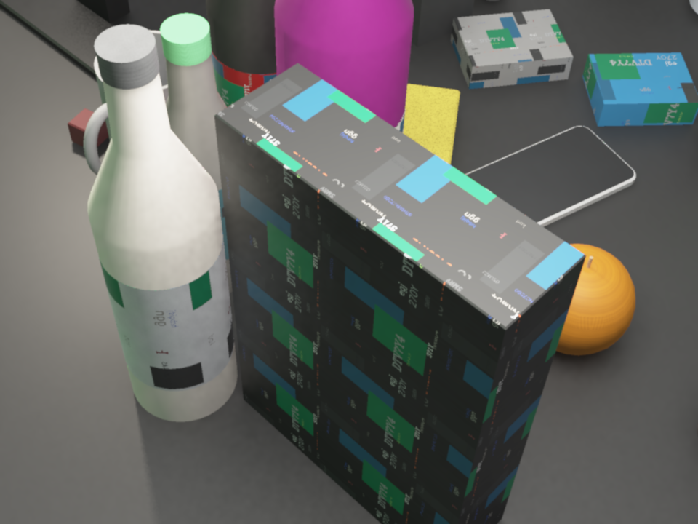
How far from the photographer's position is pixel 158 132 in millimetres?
537

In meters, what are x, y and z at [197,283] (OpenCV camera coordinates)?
(-0.091, 0.013, 0.606)

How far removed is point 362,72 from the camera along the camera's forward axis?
24.57 inches

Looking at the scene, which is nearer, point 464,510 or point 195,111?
point 464,510

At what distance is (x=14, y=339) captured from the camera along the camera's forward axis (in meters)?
0.75

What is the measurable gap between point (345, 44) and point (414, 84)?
347 millimetres

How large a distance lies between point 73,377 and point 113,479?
90mm

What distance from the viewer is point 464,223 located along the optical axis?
1.545 feet

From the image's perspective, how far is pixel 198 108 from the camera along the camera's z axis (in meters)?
0.65

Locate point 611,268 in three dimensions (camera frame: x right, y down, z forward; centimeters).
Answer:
(18.6, 0.4, 71.6)

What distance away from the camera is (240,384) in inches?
28.84

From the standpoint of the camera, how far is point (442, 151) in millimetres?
853

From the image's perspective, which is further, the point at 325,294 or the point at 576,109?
the point at 576,109

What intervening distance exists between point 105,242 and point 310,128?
14.7cm

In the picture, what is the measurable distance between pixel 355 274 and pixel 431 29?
0.53 metres

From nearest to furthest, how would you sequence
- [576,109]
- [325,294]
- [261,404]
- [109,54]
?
1. [109,54]
2. [325,294]
3. [261,404]
4. [576,109]

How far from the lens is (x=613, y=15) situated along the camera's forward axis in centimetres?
102.2

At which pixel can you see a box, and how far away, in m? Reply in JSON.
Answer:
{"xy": [510, 49], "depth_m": 0.939}
